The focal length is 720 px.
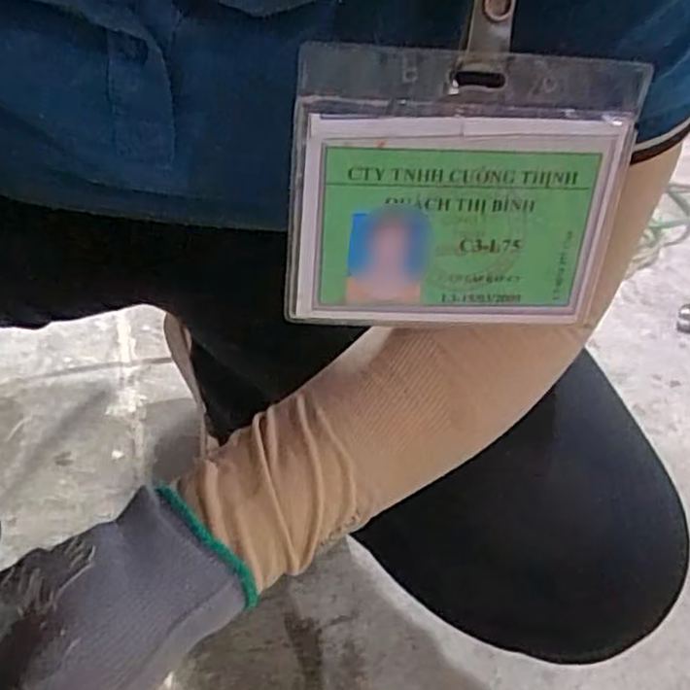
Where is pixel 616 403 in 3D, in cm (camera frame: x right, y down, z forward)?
(15.2, 3.3, 40.2)

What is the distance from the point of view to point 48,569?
0.26 metres

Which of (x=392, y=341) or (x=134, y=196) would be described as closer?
(x=134, y=196)

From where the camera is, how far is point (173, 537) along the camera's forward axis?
0.862 ft

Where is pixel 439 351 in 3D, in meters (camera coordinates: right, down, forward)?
(0.040, 0.003, 0.301)

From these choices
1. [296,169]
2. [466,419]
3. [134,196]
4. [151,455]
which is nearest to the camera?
[296,169]

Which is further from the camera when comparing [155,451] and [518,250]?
[155,451]

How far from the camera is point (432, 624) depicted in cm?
52.7

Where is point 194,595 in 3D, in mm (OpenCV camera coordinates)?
(-53, 89, 255)

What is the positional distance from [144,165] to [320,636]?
380mm

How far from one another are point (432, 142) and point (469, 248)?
0.117 feet

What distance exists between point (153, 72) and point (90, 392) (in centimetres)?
55.7

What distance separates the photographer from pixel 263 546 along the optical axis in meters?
0.27

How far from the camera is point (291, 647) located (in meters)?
0.50

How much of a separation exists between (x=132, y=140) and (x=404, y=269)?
0.329ft

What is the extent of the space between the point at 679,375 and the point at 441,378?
72.1 cm

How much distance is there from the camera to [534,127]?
8.29 inches

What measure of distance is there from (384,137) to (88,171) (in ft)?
0.36

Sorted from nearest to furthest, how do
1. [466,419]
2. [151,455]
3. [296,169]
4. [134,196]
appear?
[296,169] → [134,196] → [466,419] → [151,455]

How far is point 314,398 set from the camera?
304mm

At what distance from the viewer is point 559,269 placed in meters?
0.23

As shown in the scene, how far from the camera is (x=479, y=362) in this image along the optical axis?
30.4 cm

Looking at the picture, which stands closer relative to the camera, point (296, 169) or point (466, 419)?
point (296, 169)
